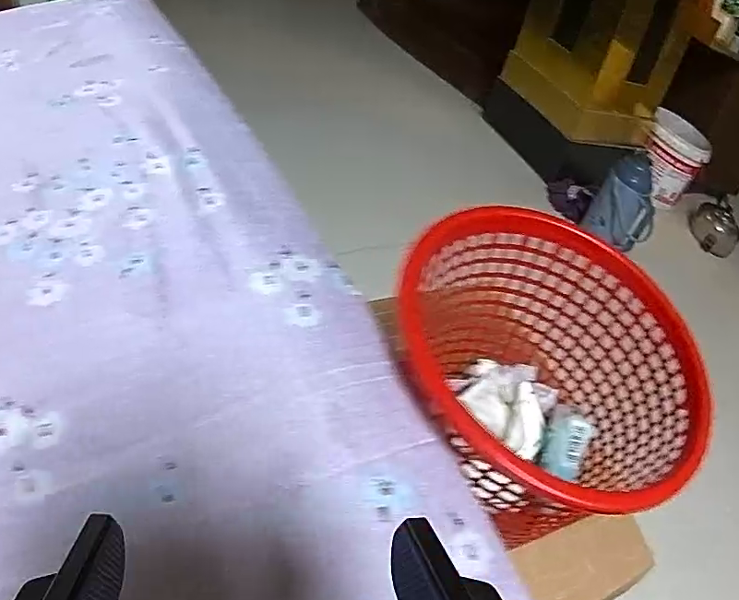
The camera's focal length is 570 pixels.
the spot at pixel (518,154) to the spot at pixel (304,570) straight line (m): 2.1
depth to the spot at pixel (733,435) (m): 1.4
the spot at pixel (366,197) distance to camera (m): 1.7
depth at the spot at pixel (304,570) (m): 0.2
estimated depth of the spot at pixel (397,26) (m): 2.8
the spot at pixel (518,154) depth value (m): 2.1
